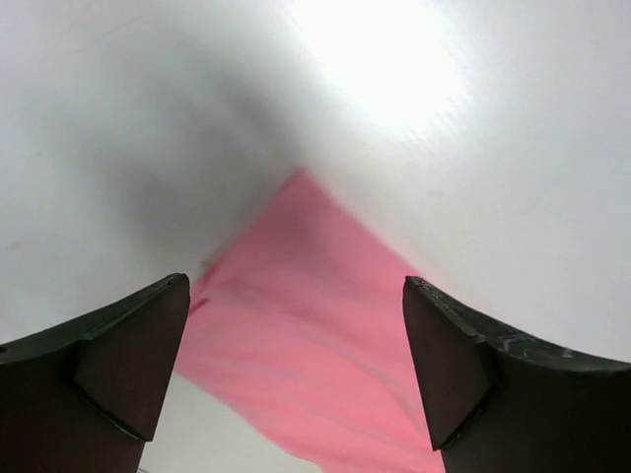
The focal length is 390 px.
**What depth does the camera see the spot at pixel x=63, y=180 at?**
I'd estimate 0.230 m.

**What depth does the camera see the spot at pixel x=424, y=225 at?**
I'd estimate 0.253 m.

**What depth does the camera see the spot at pixel x=132, y=129 at?**
I'd estimate 0.219 m.

